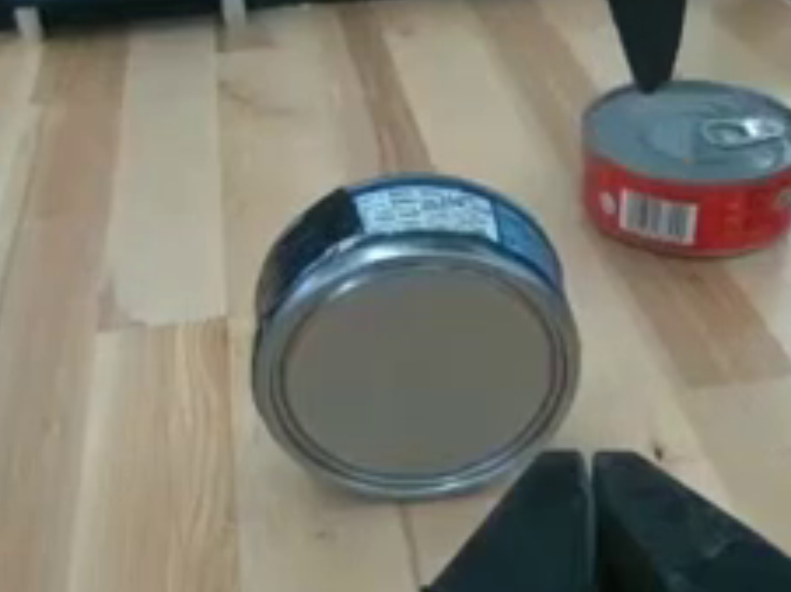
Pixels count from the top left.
distance camera to the blue can @ (411,334)	11.0 inches.
the blue can @ (411,334)_width	3.1 inches.
